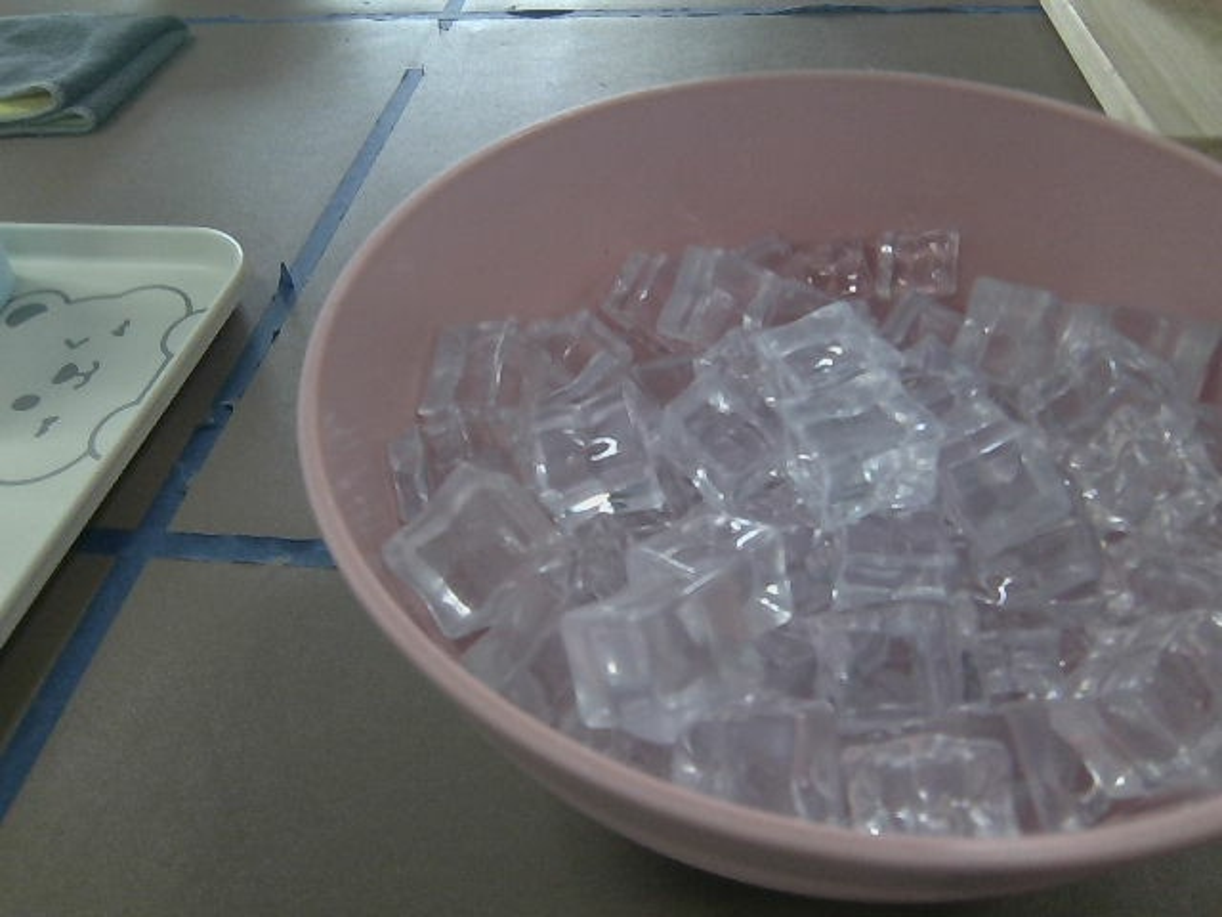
the ice at pixel [482, 526] grasp width: 2.9 centimeters
the ice at pixel [482, 526] distance to camera: 16.6 centimeters
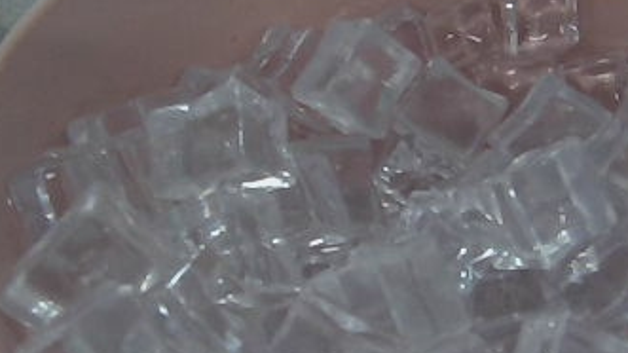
the ice at pixel [357, 76] distance to camera: 23.0 centimeters
